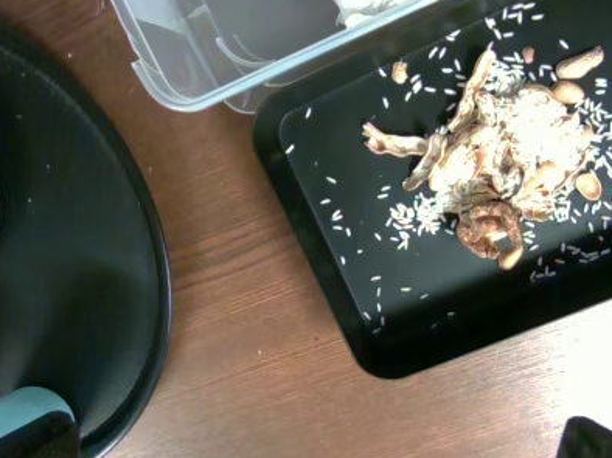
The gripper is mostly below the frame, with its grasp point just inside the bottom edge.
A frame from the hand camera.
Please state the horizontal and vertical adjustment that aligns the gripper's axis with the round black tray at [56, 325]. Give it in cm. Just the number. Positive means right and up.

(-19.0, -12.5)

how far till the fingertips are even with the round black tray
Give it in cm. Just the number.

23.8

